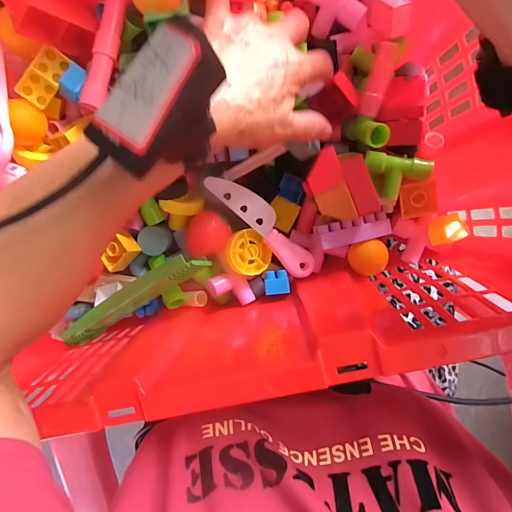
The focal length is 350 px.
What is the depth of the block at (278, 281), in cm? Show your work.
Opposite edges: (263, 282), (289, 282)
Actual size across the view: about 2.5 cm
Size in pixels = 289 - 263 = 26 px
Depth = focal length * actual size / size in pixels = 350 * 2.5 / 26 = 33.7 cm
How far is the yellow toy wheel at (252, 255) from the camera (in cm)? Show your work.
Opposite edges: (249, 228), (249, 277)
Actual size across the view: about 4.7 cm
Size in pixels = 277 - 228 = 49 px
Depth = focal length * actual size / size in pixels = 350 * 4.7 / 49 = 33.6 cm
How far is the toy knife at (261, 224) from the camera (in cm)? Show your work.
Opposite edges: (212, 176), (311, 274)
Actual size across the view: about 12.9 cm
Size in pixels = sqrt((311 - 212)^2 + (274 - 176)^2) = 139 px
Depth = focal length * actual size / size in pixels = 350 * 12.9 / 139 = 32.5 cm
